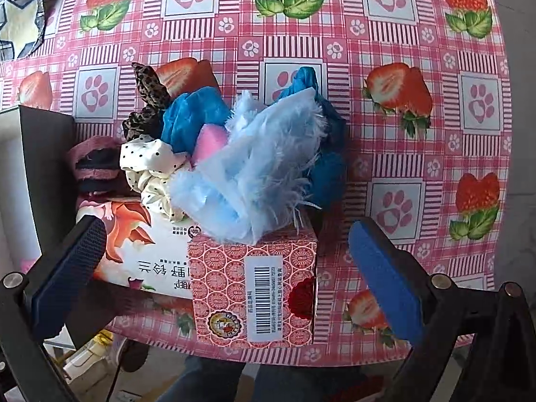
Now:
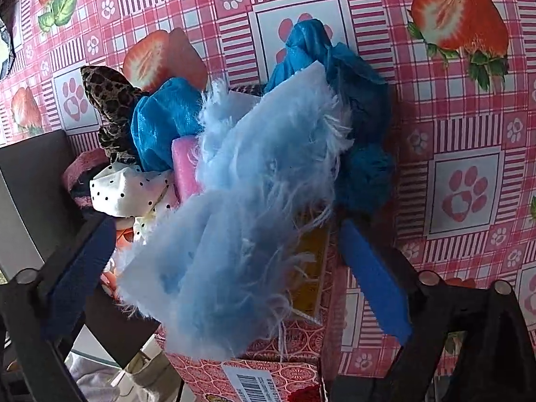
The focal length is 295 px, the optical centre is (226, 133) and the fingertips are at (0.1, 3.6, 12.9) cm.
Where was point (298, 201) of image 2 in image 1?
[298, 154]
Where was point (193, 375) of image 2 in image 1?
[209, 285]
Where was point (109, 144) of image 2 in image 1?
[136, 126]
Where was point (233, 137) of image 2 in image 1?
[263, 115]
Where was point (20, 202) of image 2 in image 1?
[28, 161]
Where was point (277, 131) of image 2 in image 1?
[289, 115]
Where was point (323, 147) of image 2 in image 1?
[311, 131]
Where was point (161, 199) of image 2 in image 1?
[182, 166]
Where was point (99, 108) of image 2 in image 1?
[142, 94]
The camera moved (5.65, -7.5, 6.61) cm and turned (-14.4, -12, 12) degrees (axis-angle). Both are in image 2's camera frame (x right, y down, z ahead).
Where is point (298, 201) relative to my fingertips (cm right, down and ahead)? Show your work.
Same point in image 1: (298, 154)
Lens distortion: small
With the camera's turn undone = (298, 154) rotated by (14.4, 12, -12) degrees = (365, 54)
Parallax in y = 54 − 201 = -147 px
Pixels from centre = 54 − 133 = -79 px
Depth = (focal length × move down − pixels from centre × move ahead) / parallax = (295 × (-7.5) − (-79) × 6.61) / (-147) = (-2212.5 − (-522.19)) / (-147) = -1690.31 / (-147) = 11.5 cm
Right of the camera ≈ 2.9 cm
Down from the camera ≈ 2.8 cm
Offset = (right, down, depth) − fingertips = (2.9, 2.8, 11.5) − (0.1, 3.6, 12.9) = (2.8, -0.8, -1.4) cm
Would closing now pinch that exact spot? maybe
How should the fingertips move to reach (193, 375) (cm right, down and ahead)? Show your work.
Same point in image 1: (209, 285)
Lens distortion: too large to triangulate
Depth ≈ 11.0 cm
Right of the camera ≈ -1.7 cm
Down from the camera ≈ 12.1 cm
Offset = (right, down, depth) − fingertips = (-1.7, 12.1, 11.0) − (0.1, 3.6, 12.9) = (-1.8, 8.5, -1.9) cm
Would closing now pinch that exact spot? no
